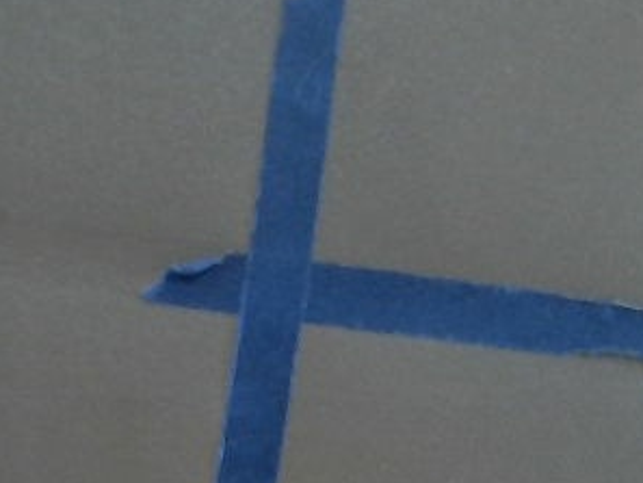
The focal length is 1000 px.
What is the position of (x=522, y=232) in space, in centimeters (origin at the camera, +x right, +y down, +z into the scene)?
(3.2, -0.1, 16.6)

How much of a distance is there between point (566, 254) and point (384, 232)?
30 millimetres

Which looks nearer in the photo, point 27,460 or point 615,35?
point 27,460

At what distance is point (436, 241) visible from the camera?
6.44 inches

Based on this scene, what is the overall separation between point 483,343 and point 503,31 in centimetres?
5.0

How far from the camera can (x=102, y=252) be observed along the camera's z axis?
154 millimetres

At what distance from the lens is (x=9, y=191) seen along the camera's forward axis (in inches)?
5.98

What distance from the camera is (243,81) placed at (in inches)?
6.27

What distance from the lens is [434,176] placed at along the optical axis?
164mm

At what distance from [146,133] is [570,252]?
7.0cm

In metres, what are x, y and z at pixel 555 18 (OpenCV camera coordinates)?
(0.036, -0.035, 0.169)

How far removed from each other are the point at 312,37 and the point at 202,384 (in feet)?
0.187

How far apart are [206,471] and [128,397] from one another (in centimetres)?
1.7

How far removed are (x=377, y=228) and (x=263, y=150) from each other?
2.2 cm

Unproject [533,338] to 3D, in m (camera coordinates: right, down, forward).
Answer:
(0.034, 0.016, 0.166)

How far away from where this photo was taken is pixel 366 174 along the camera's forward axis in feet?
0.532

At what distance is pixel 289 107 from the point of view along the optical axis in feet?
0.527

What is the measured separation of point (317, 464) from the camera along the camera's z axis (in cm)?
15.8

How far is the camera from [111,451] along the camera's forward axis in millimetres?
153
